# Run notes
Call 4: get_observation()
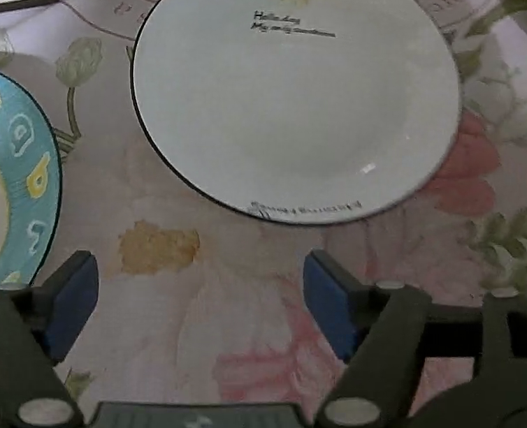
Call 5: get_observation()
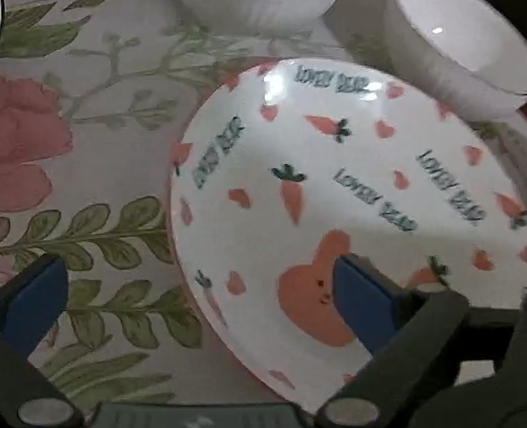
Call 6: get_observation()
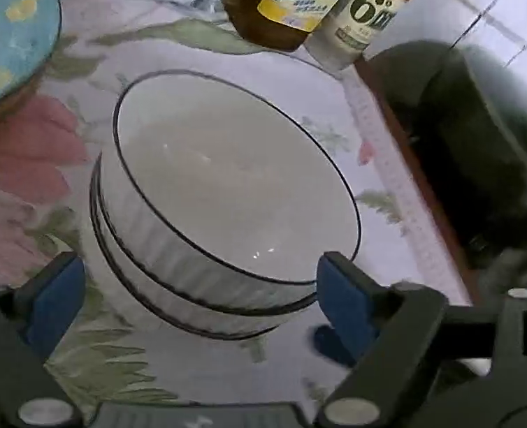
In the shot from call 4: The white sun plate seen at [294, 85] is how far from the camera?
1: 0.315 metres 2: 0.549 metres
1
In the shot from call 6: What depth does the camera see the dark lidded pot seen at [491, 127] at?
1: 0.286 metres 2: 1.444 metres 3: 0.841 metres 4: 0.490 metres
4
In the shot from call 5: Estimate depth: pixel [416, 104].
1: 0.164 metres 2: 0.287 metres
2
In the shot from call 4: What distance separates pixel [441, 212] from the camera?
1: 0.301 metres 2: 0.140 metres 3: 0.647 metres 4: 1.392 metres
1
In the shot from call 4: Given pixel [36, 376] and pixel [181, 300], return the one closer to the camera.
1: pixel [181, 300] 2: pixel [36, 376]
2
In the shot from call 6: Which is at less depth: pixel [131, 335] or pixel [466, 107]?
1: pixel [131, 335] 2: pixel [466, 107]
1
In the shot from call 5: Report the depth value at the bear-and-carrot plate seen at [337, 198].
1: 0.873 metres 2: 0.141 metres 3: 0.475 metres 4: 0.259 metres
4
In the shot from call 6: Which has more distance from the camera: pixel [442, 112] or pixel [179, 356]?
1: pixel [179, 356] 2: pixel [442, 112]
2
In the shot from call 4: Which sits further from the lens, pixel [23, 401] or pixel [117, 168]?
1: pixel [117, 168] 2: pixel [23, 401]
1
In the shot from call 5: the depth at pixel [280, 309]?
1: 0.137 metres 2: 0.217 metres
2
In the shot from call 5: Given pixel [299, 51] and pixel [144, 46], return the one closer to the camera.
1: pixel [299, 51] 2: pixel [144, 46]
2
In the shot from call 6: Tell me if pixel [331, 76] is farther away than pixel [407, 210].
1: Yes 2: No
1
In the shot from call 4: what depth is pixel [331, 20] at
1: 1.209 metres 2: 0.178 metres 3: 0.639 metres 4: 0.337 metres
4
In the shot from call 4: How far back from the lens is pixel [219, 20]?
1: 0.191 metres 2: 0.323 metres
2
